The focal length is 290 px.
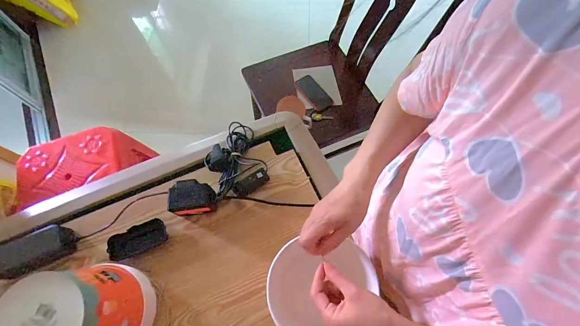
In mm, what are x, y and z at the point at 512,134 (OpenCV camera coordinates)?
(169, -22, 219)

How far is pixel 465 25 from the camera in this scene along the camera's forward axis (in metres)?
0.242

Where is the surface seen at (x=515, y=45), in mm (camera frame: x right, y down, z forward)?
(162, -85, 208)

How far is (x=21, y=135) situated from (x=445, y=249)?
207.2 cm

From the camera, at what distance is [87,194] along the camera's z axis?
62.9 cm

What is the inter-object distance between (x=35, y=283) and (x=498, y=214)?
1.856 ft

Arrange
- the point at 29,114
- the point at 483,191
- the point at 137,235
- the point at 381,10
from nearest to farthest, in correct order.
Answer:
the point at 483,191 → the point at 137,235 → the point at 381,10 → the point at 29,114

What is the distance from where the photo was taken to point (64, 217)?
58.7 cm

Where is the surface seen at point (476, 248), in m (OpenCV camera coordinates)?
(0.169, 0.078, 0.261)

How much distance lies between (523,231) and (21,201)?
3.571ft

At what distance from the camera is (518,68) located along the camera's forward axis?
208 millimetres

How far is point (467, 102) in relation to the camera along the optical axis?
0.830 ft

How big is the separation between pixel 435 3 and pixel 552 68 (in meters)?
0.829

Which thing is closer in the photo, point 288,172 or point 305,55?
point 288,172

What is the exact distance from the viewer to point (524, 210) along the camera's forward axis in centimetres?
22.2

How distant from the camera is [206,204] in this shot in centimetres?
57.1

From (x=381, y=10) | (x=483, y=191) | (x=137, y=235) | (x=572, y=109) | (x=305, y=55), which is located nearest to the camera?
(x=572, y=109)

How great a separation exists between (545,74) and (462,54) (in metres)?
0.069

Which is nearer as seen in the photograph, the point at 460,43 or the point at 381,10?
the point at 460,43

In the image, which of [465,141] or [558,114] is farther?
[465,141]

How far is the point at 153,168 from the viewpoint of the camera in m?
0.645

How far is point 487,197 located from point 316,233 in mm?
201

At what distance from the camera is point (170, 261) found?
22.26 inches
